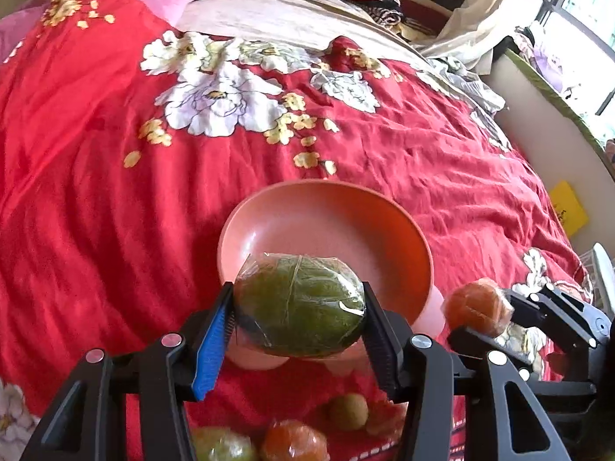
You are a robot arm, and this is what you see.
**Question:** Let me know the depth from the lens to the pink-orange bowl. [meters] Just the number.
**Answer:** 0.213

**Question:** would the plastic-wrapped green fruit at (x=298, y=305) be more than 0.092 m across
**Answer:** No.

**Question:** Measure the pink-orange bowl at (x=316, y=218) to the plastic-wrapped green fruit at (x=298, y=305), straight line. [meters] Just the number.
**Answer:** 0.126

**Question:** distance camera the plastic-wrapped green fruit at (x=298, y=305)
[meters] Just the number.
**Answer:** 0.092

